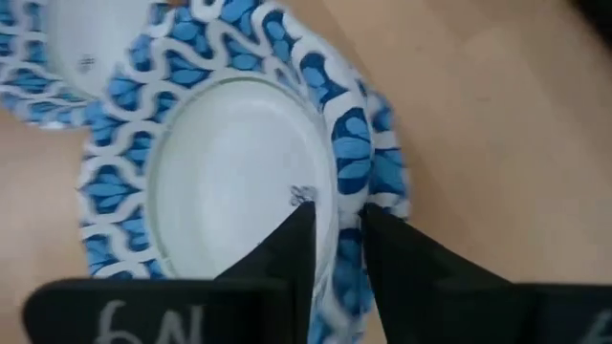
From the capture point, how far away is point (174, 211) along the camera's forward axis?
190 millimetres

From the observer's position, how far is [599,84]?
14.8cm

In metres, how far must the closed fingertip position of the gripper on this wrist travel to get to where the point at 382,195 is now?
0.02

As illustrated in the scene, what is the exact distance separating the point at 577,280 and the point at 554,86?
0.10 m

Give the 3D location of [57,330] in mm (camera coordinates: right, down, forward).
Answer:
(-27, 18, 34)

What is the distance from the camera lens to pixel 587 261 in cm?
15.1

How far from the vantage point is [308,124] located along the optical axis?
0.524 ft

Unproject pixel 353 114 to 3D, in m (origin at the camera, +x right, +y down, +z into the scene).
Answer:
(0.017, -0.020, 0.109)

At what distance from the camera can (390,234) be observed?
81mm

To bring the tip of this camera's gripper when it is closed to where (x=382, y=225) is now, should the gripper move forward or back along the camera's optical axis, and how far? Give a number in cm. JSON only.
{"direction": "back", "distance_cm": 2.2}

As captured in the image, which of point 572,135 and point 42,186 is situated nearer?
point 572,135

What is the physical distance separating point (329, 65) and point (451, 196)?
0.11 metres

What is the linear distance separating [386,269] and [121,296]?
0.06m

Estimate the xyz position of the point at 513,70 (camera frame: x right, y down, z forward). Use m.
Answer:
(0.109, -0.053, 0.159)

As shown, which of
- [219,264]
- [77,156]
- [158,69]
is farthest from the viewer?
[77,156]

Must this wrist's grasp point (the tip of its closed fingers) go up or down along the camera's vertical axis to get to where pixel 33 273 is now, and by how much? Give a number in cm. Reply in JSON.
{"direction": "down", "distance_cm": 7.4}

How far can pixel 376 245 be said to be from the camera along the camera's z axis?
86 millimetres

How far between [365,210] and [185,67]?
0.12 meters

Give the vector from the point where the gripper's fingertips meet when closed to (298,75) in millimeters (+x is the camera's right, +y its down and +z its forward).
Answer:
(-13, -58, 21)

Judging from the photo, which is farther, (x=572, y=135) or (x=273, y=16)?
(x=572, y=135)

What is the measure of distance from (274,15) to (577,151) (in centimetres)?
16.0

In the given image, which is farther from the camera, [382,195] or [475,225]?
[475,225]

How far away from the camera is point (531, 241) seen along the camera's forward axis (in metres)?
0.16

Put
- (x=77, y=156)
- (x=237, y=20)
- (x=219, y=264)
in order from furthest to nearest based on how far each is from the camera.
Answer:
1. (x=77, y=156)
2. (x=219, y=264)
3. (x=237, y=20)

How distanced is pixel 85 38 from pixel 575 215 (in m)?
0.36

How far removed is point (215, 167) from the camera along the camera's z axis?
0.621 feet

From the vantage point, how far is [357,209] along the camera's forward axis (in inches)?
4.06
